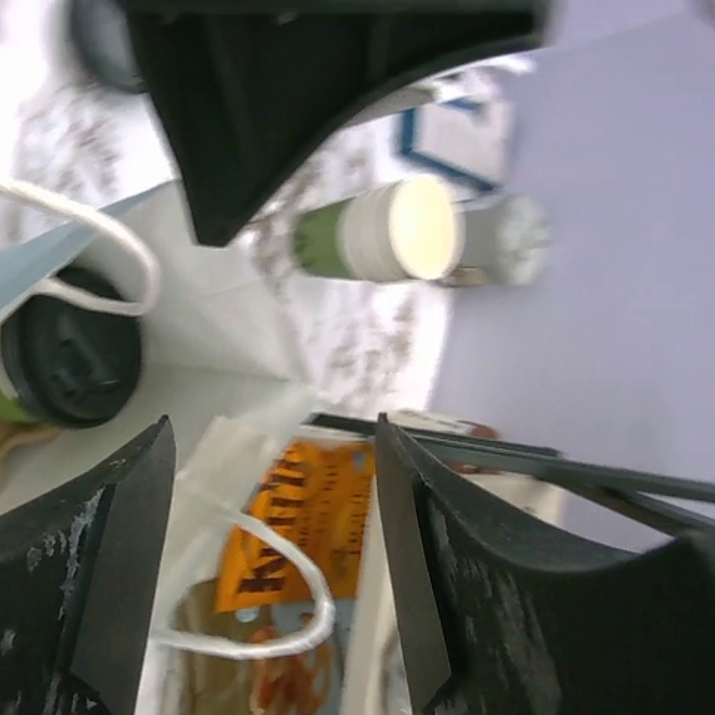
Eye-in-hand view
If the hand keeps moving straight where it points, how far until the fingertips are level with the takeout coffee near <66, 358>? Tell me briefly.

11 cm along the approach axis.

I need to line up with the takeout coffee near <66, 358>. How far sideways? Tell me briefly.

About 11 cm left.

